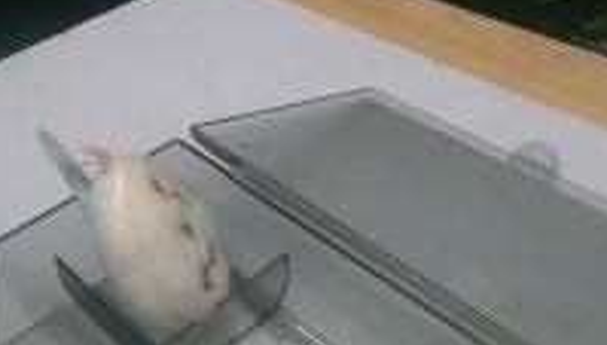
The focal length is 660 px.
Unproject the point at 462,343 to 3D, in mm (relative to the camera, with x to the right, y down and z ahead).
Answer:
(46, 50, 198)

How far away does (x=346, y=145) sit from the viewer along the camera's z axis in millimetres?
298

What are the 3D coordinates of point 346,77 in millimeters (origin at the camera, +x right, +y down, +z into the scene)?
(23, -54, 383)

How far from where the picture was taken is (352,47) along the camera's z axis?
41.2cm

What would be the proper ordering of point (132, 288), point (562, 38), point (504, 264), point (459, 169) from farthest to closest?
point (562, 38), point (459, 169), point (504, 264), point (132, 288)

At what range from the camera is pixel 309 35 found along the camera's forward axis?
424 mm

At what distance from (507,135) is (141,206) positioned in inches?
8.06

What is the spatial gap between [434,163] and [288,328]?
0.11 metres

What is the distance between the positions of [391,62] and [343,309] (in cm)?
20.3

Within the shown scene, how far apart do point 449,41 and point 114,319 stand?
31.7 cm

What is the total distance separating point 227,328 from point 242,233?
39 mm

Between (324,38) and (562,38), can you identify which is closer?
(324,38)

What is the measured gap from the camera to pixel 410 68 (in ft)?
1.28

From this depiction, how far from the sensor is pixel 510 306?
208 mm

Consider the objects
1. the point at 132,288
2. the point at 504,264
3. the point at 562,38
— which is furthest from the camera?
the point at 562,38

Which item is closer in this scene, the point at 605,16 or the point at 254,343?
the point at 254,343

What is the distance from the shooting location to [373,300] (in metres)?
0.22

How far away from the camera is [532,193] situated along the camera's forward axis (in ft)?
0.99

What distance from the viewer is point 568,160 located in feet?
1.07

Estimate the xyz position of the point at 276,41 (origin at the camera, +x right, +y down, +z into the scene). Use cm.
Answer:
(-1.8, -8.2, 41.7)

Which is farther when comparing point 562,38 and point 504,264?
point 562,38

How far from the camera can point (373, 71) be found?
38.8 cm

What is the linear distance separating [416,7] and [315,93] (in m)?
0.17
